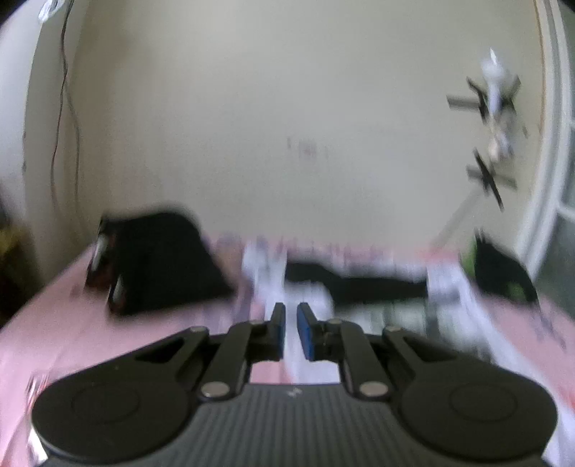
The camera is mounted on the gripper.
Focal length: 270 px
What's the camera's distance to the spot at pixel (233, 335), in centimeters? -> 9.2
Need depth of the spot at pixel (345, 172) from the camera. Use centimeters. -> 57.6
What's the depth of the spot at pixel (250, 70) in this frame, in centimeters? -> 46.3
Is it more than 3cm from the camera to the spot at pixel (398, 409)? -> yes
